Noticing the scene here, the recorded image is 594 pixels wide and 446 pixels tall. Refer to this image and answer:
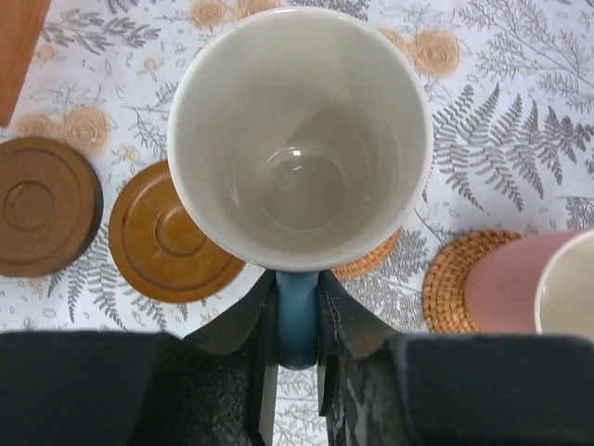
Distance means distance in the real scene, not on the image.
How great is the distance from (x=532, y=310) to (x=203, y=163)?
0.506 feet

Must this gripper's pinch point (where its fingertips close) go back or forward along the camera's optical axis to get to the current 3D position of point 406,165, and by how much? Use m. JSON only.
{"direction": "back", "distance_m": 0.033}

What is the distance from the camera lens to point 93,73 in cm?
29.5

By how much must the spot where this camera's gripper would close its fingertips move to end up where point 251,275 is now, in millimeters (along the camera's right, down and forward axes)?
(-37, 18, 126)

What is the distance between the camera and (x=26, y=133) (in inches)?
11.49

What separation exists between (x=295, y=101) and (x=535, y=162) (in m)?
0.226

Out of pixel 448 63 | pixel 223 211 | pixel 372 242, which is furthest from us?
pixel 448 63

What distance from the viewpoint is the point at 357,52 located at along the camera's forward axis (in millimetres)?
116

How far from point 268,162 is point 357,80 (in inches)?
2.22

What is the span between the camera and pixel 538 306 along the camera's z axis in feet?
0.525

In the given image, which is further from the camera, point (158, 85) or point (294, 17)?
point (158, 85)

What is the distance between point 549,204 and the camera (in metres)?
0.273

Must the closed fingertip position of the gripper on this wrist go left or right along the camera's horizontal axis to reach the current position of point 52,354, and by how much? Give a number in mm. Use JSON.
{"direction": "left", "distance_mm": 22}

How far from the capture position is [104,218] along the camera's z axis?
0.283 metres

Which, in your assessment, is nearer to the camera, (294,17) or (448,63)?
(294,17)

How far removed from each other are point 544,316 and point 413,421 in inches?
10.86

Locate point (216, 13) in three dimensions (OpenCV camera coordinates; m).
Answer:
(-0.069, -0.176, 0.296)

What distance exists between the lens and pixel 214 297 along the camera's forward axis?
10.81 inches

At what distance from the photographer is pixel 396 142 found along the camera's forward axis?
12.3cm

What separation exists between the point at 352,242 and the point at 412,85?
5.1 cm

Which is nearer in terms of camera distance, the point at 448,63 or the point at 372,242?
the point at 372,242

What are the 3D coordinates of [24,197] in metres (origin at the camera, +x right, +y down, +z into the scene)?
(-0.214, -0.023, 0.279)

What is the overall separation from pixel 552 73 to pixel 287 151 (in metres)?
0.251

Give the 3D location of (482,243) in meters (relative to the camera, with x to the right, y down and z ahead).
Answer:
(0.134, 0.012, 0.266)

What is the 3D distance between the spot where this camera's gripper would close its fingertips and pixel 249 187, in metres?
0.043

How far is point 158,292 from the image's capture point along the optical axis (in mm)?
265

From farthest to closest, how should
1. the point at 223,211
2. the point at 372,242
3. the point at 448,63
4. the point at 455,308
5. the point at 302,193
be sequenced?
1. the point at 448,63
2. the point at 455,308
3. the point at 302,193
4. the point at 223,211
5. the point at 372,242
